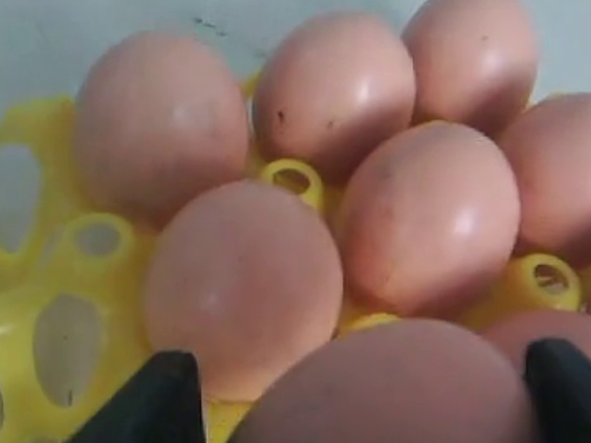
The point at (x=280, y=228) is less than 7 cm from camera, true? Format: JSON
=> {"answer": false}
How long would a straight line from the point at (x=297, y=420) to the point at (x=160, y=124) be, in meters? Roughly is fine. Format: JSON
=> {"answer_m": 0.10}
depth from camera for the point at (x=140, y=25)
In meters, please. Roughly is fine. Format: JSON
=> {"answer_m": 0.30}
